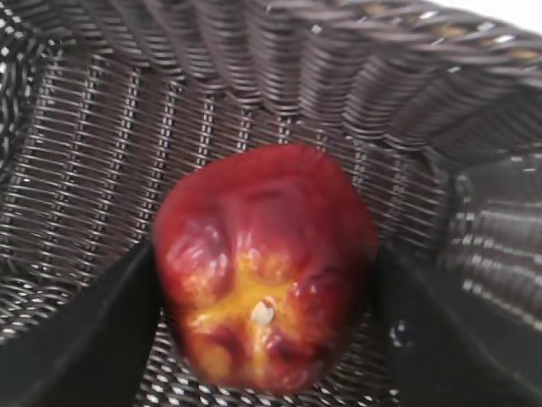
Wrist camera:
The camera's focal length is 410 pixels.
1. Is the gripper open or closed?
Open, with its two blurry fingers apart.
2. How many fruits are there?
Just one.
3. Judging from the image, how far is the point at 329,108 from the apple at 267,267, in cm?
Approximately 10.2 centimeters.
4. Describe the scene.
A shiny red fruit with yellowish patches, which looks like an apple, is in a dark brown woven basket. Blurry dark gripper fingers show at the lower left and lower right. A bright white area is visible beyond the basket's rim at the top right.
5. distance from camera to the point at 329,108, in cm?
Approximately 17.6 centimeters.
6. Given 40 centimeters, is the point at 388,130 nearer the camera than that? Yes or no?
Yes.
